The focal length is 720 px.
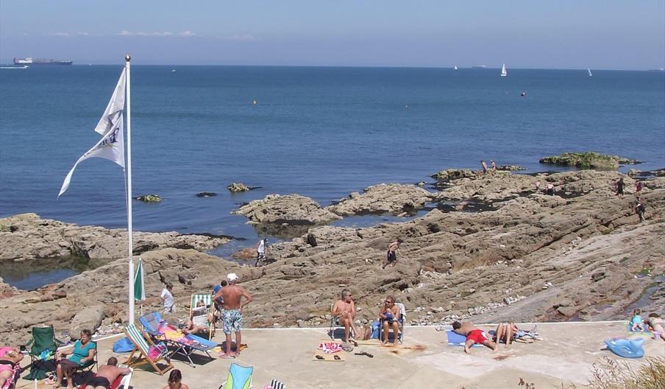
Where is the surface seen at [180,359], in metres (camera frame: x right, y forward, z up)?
(-2.64, 12.45, -2.87)

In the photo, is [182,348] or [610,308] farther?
[610,308]

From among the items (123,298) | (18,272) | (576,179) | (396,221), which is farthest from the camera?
(576,179)

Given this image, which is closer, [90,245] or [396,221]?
[90,245]

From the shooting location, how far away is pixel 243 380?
1077 cm

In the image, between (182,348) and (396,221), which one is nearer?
(182,348)

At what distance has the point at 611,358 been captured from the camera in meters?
12.8

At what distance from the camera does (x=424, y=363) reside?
1244 centimetres

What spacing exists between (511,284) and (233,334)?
1064 centimetres

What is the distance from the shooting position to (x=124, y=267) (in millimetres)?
23641

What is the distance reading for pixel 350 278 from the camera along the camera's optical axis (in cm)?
2164

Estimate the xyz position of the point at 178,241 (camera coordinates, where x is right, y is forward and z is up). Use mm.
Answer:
(-6720, 31203, -2037)

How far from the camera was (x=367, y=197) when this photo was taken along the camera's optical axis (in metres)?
40.3

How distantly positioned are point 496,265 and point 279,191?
24310 millimetres

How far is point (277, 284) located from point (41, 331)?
10.6 meters

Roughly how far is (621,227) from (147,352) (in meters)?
20.7

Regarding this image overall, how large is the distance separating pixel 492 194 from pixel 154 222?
1894cm

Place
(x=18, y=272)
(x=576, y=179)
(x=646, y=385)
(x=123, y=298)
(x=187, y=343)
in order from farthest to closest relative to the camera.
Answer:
(x=576, y=179)
(x=18, y=272)
(x=123, y=298)
(x=187, y=343)
(x=646, y=385)

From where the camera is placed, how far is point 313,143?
72.4 meters

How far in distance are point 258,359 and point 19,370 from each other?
397 cm

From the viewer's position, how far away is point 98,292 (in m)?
22.3

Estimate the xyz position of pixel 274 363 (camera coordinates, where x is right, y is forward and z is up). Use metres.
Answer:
(-1.02, 12.45, -2.94)

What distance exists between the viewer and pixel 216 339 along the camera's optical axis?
535 inches
